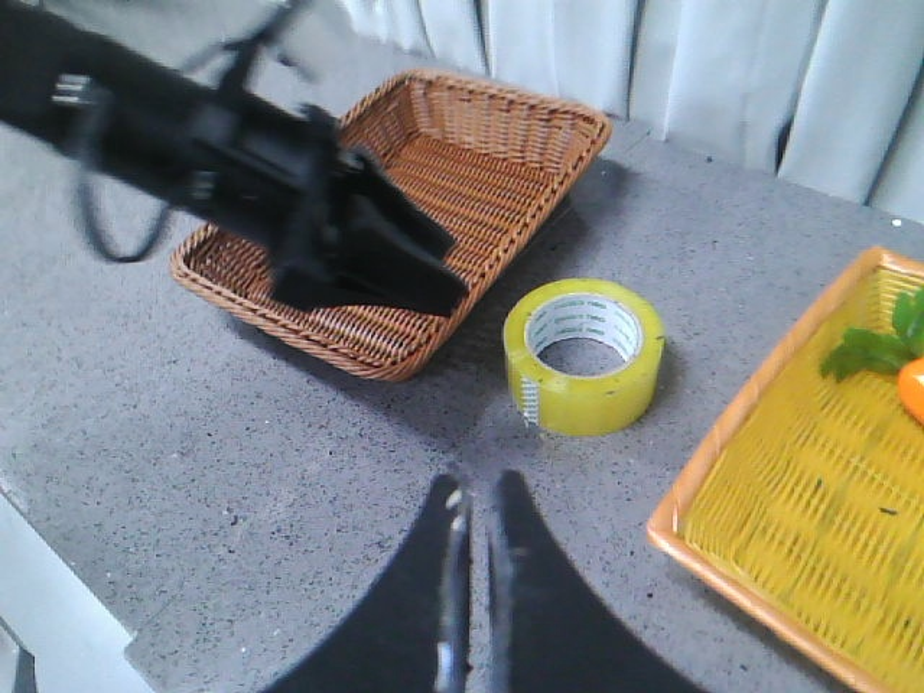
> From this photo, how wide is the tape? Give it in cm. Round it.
11 centimetres
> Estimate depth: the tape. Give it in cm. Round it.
47 centimetres
